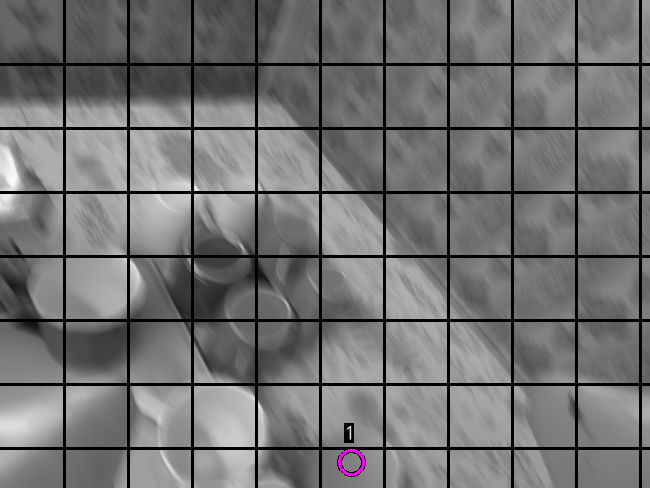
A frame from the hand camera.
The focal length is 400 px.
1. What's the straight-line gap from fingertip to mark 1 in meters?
0.293 meters
